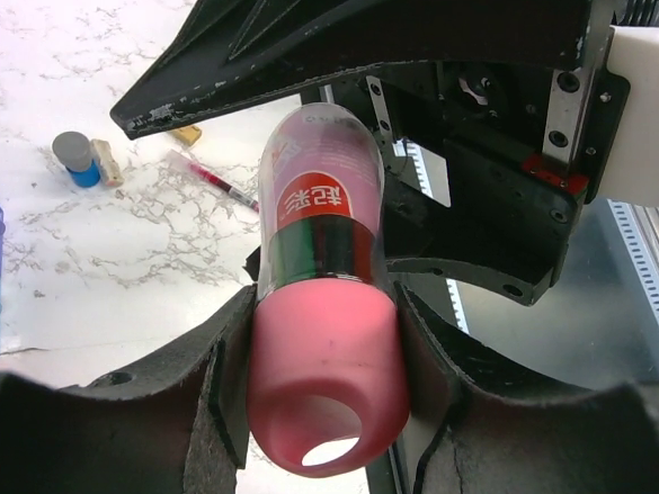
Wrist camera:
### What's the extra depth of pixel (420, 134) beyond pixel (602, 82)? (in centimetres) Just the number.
7.8

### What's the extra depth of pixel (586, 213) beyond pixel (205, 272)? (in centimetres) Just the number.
22.6

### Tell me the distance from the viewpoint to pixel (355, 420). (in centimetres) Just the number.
10.3

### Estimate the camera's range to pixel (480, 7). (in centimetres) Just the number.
8.5

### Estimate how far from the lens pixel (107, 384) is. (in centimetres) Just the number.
7.3

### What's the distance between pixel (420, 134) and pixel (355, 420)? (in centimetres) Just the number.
13.1

